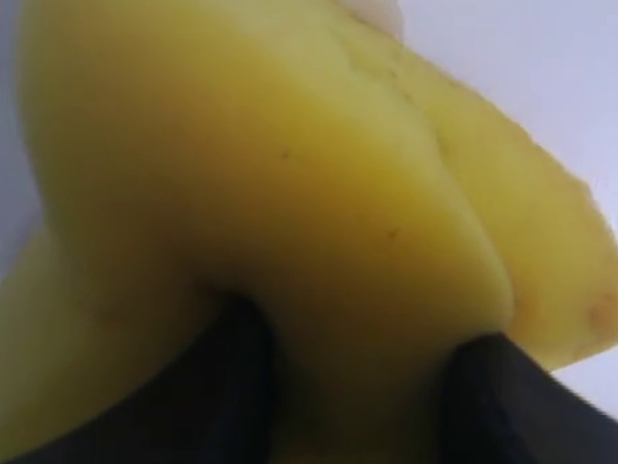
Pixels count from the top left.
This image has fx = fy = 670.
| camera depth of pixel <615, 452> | 6.7 cm. |
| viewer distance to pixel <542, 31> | 14.3 cm. |
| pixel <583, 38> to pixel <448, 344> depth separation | 4.5 cm. |
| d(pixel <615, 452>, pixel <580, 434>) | 0.5 cm. |
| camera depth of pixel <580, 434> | 7.1 cm. |
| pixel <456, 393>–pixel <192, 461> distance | 4.1 cm. |
